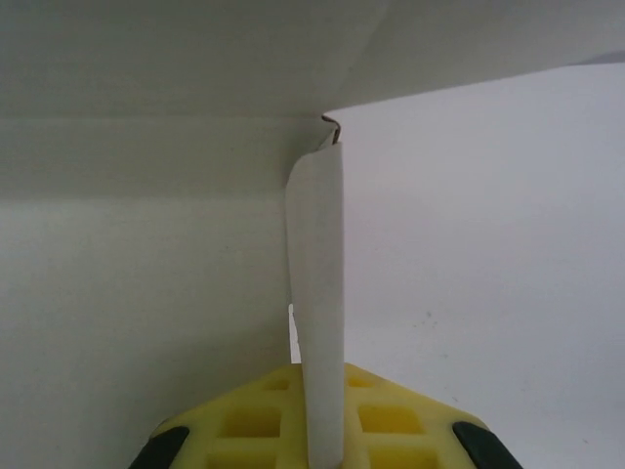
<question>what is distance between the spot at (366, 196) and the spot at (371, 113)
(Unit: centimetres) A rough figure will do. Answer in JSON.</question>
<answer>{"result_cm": 10}</answer>
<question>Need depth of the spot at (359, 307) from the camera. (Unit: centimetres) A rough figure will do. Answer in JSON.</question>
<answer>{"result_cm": 28}</answer>
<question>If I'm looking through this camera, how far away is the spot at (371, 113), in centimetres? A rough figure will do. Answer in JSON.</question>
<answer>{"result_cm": 38}</answer>
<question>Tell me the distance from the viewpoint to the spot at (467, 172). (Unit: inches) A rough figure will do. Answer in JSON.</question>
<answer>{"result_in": 13}</answer>
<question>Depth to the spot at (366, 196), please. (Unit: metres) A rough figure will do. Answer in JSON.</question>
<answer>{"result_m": 0.33}</answer>
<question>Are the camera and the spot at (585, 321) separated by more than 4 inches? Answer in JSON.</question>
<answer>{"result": true}</answer>
